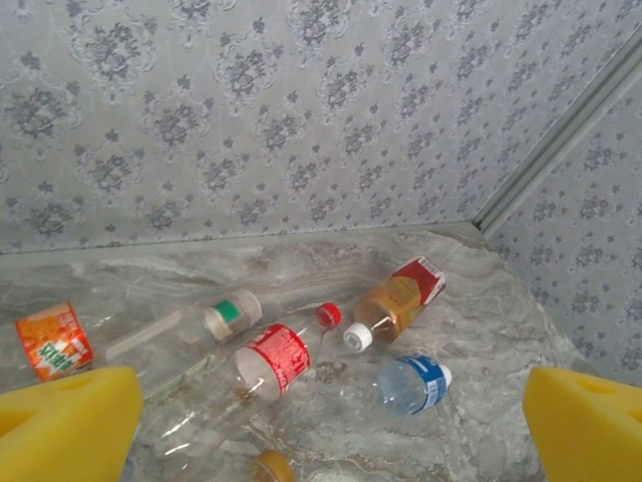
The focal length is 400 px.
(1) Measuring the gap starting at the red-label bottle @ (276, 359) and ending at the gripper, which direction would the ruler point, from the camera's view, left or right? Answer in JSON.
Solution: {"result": "right"}
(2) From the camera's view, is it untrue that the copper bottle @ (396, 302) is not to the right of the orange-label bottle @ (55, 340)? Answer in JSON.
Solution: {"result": "yes"}
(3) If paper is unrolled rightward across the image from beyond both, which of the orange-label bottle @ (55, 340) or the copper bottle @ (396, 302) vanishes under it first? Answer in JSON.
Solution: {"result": "the orange-label bottle"}
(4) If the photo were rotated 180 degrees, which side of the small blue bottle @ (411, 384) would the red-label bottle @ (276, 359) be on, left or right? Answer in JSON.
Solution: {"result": "right"}
